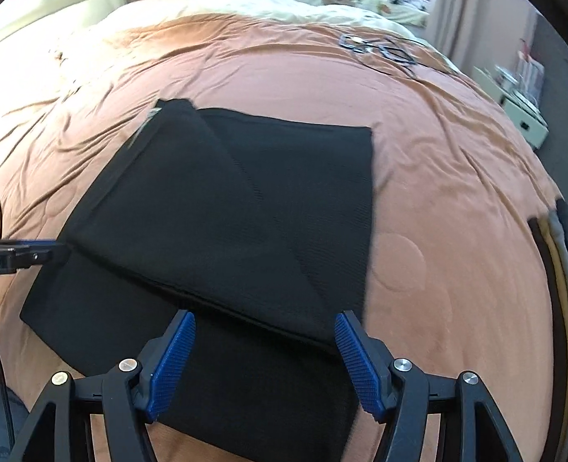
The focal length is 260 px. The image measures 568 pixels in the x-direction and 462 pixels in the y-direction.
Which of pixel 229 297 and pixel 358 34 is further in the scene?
pixel 358 34

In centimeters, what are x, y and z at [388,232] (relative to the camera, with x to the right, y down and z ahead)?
(10.6, 0.0, 25.7)

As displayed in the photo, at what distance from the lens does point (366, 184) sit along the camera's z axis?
291mm

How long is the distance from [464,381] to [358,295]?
0.15 metres

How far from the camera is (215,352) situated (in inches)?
7.05

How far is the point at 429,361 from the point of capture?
0.18 m

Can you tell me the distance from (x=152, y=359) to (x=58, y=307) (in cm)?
21.6

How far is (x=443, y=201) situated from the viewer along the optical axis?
0.29m

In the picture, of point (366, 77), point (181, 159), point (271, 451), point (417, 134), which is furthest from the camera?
point (366, 77)

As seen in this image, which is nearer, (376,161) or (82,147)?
(376,161)

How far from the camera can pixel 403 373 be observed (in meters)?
0.07

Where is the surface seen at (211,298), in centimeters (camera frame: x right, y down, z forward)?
(-5.2, 4.8, 18.3)

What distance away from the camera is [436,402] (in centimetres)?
6.2

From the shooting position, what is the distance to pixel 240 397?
161 mm

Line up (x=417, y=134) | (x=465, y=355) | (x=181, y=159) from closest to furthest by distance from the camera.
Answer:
(x=465, y=355) < (x=181, y=159) < (x=417, y=134)

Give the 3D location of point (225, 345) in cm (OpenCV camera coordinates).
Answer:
(-4.2, 8.4, 18.2)

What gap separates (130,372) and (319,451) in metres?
0.15

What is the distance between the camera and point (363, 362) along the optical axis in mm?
83

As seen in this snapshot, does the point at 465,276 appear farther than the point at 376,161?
No

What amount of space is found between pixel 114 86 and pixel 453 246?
0.93 m

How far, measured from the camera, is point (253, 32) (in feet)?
2.38

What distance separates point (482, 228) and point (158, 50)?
1071mm

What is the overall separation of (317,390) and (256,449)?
6.2 centimetres
